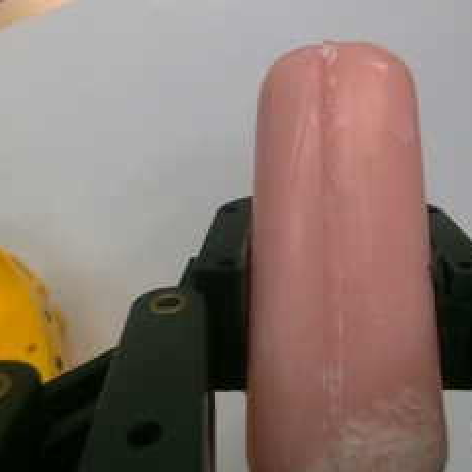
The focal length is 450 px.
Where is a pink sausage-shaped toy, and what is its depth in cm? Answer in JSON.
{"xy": [344, 391], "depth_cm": 7.0}
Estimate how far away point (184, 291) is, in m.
0.081
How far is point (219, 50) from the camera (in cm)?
32.0
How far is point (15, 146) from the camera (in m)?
0.275
